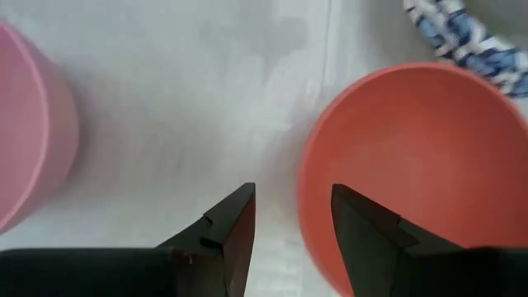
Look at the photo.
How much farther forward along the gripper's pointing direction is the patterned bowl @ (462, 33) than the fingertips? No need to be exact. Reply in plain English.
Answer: 12 cm ahead.
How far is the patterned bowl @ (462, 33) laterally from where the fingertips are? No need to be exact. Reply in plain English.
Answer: Best guess: 14 cm to the right.
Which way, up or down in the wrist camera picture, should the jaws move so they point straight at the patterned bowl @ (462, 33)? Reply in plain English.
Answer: Up in the wrist-cam view.
